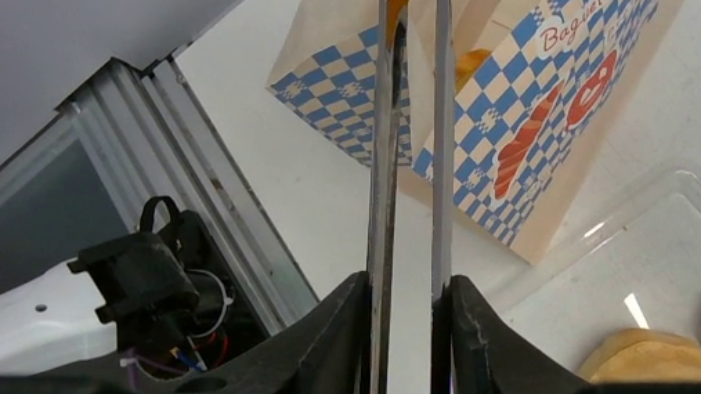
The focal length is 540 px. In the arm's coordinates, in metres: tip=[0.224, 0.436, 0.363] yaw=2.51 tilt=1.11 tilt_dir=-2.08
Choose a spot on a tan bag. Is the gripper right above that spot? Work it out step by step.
Tan bag: at (574, 47)
Where the gripper would land: (521, 323)
Error right in the image ≈ 0.051 m
Error up in the image ≈ 0.125 m
Image right, in the arm's axes = (cos(yaw), sin(yaw)) = (cos(2.51), sin(2.51)) = (-0.807, 0.590)
Image up, in the arm's axes = (-sin(yaw), cos(yaw)) = (-0.590, -0.807)
Move = error right * image right + error up * image up = 0.051 * (-0.807, 0.590) + 0.125 * (-0.590, -0.807) = (-0.115, -0.071) m
Goal = tip + move = (0.224, 0.436) + (-0.115, -0.071) = (0.109, 0.365) m
Length of the move = sqrt((-0.115)^2 + (-0.071)^2) = 0.135 m
Lined up (within 0.02 m)? 0.135 >= 0.02, so no
